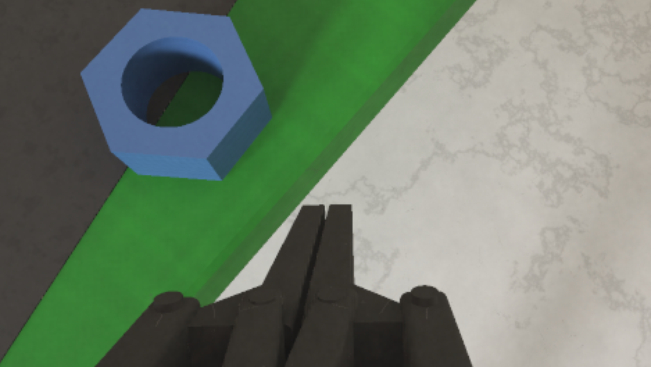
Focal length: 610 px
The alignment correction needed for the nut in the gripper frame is 4.6 cm to the left and 4.4 cm up.
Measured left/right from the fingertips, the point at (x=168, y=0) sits 4.9 cm to the left.
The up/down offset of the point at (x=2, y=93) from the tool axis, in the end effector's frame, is 3.5 cm up.
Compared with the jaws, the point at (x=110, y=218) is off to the left.
